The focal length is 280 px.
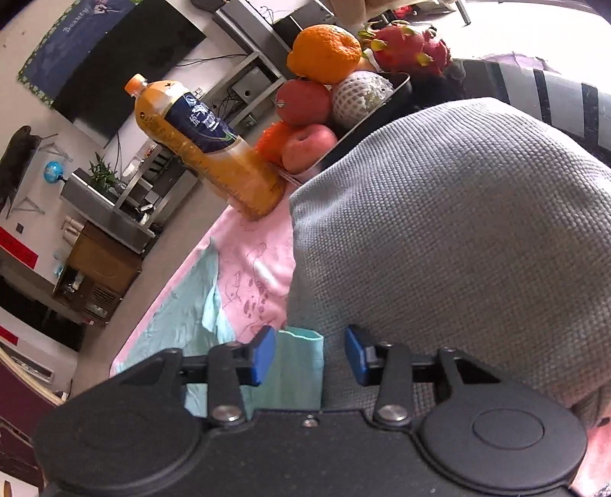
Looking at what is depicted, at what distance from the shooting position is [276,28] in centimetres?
166.9

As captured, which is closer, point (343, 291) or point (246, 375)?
point (246, 375)

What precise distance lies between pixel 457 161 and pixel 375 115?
254 mm

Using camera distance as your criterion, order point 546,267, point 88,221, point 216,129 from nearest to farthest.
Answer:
point 546,267 < point 216,129 < point 88,221

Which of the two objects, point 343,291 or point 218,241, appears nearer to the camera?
point 343,291

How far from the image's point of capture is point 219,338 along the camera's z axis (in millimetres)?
326

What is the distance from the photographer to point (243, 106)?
1989mm

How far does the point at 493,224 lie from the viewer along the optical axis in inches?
4.27

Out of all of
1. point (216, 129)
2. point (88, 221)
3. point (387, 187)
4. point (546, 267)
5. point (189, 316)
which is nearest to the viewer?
point (546, 267)

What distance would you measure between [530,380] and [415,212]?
0.101m

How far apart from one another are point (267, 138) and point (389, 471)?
1.489 feet

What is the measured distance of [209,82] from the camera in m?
1.863

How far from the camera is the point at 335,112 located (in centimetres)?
36.3

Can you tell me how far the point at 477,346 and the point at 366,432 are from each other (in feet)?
0.279

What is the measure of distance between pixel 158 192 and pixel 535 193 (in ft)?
8.146

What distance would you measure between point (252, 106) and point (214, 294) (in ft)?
6.634

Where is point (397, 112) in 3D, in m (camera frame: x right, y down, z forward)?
(0.121, -0.213, 0.346)

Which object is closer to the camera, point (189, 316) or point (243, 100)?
point (189, 316)

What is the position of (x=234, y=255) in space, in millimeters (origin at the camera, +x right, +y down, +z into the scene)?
(-123, -14, 439)

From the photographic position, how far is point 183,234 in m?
1.824

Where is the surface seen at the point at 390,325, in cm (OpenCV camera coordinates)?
(4.2, 3.3, 14.3)

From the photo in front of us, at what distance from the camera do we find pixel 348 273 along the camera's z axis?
0.166m

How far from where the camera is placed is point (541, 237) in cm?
9.0
